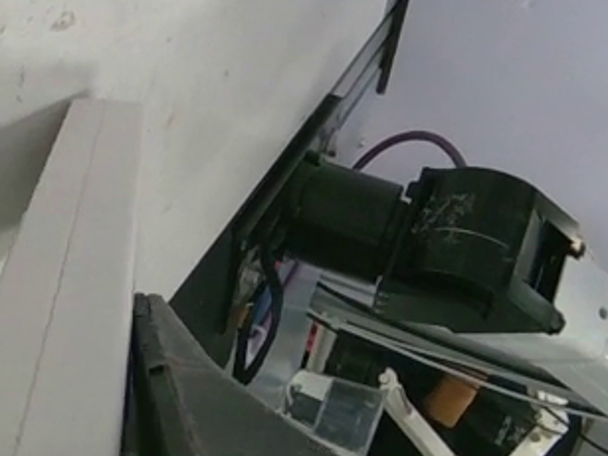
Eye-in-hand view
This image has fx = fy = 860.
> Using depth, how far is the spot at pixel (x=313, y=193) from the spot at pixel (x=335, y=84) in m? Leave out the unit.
0.112
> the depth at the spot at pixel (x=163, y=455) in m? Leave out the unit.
0.088
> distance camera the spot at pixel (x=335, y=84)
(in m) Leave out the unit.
0.585
